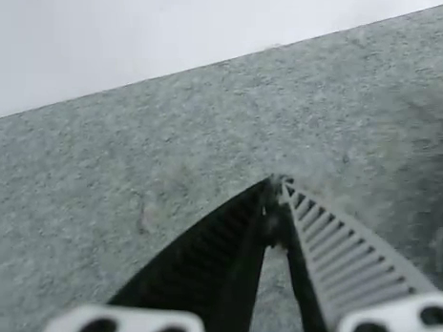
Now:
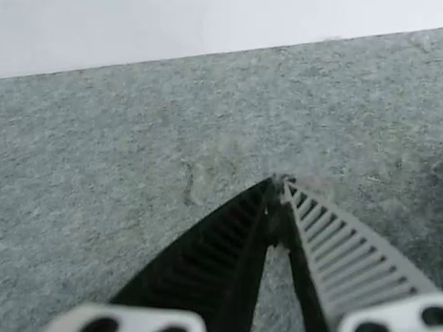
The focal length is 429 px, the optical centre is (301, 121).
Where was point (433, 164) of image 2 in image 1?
[378, 155]
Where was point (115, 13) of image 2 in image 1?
[47, 51]
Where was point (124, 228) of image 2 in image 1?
[78, 268]
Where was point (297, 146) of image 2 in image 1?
[247, 157]
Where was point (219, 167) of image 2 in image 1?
[170, 191]
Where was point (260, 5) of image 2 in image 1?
[195, 23]
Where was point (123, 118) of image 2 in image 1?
[68, 156]
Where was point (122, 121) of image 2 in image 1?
[67, 160]
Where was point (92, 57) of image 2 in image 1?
[30, 99]
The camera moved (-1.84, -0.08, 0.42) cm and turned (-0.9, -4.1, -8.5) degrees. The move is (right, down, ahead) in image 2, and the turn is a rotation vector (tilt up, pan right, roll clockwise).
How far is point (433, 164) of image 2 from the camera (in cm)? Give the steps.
Match in image 1: (378, 155)
Lens distortion: small
Without the rotation = (378, 155) rotated by (0.9, 4.1, 8.5) degrees = (404, 162)
Disparity in x = 404 - 433 = -29 px
Pixels from centre = 404 - 301 = 103 px
Depth = (focal length * move right - pixels from centre * move ahead) / disparity = (429 * (-1.84) - 103 * 0.42) / (-29) = (-789.36 - 43.26) / (-29) = -832.62 / (-29) = 28.7 cm
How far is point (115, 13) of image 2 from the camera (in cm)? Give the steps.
Match in image 1: (47, 51)
Lens distortion: small
Without the rotation = (47, 51) rotated by (0.9, 4.1, 8.5) degrees = (99, 13)
Disparity in x = 99 - 115 = -16 px
Pixels from centre = 99 - 301 = -202 px
Depth = (focal length * move right - pixels from centre * move ahead) / disparity = (429 * (-1.84) - (-202) * 0.42) / (-16) = (-789.36 - (-84.84)) / (-16) = -704.52 / (-16) = 44.0 cm
